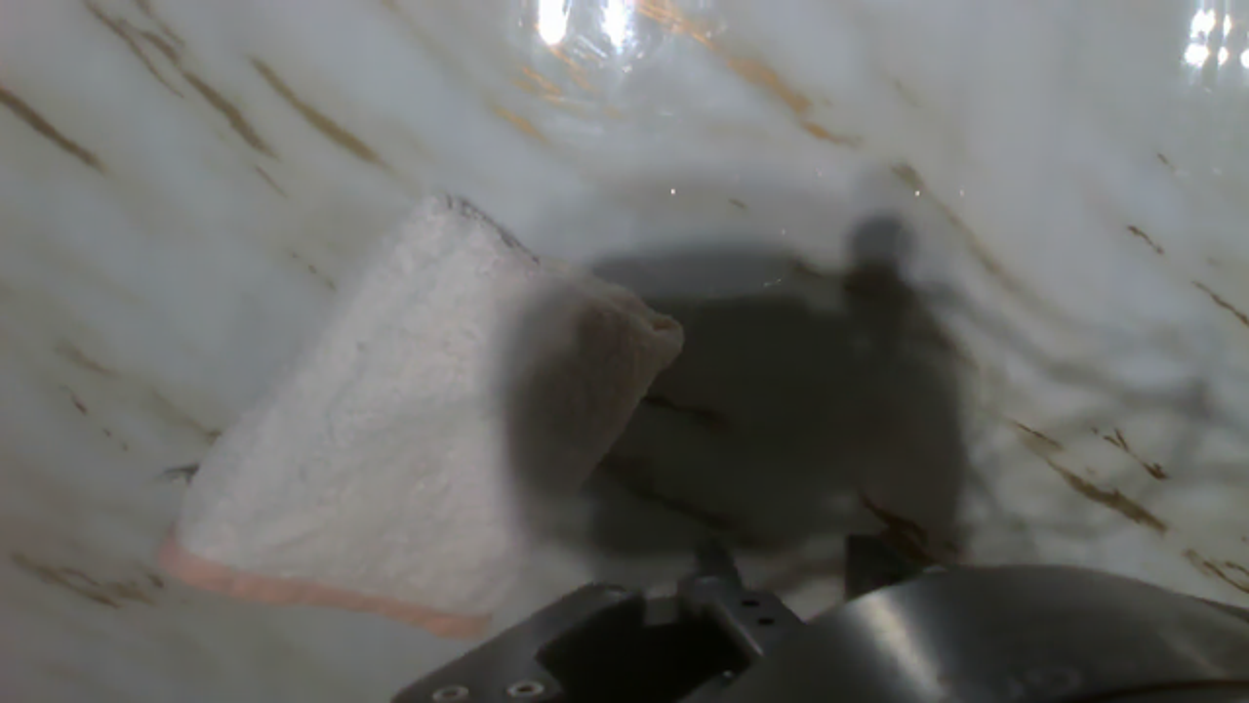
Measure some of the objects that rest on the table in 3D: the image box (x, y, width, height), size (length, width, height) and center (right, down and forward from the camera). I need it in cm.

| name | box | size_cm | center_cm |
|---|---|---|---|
| white cloth | [162, 197, 519, 438] | [18.9, 13.6, 8.1] | [-8.2, 3.3, 38.6] |

